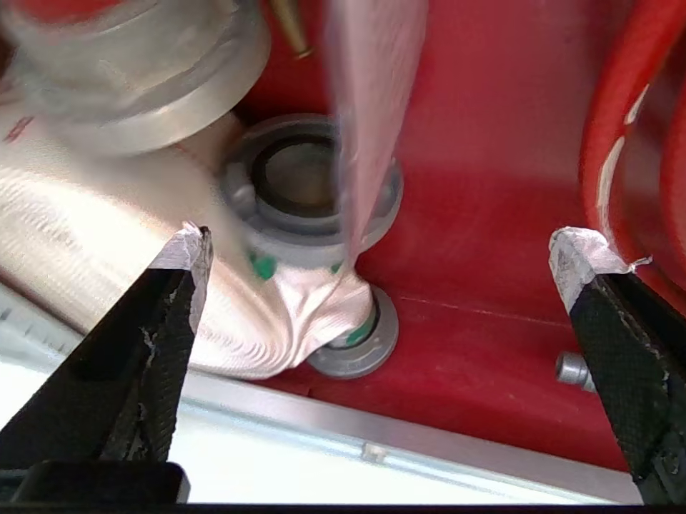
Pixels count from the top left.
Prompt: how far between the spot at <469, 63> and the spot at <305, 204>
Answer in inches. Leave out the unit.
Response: 4.4

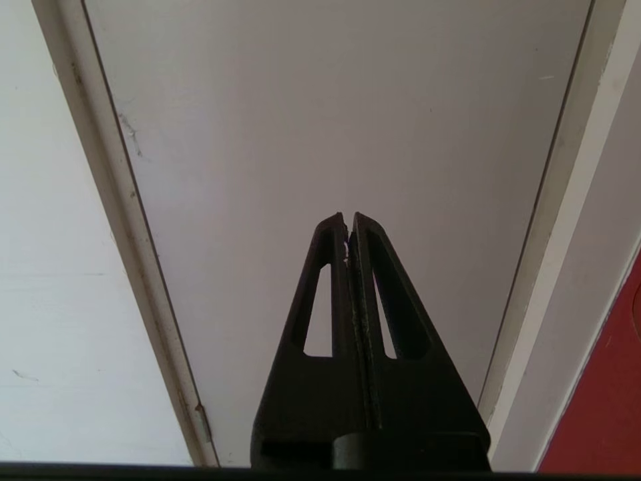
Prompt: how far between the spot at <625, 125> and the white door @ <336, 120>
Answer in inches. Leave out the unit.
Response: 12.5

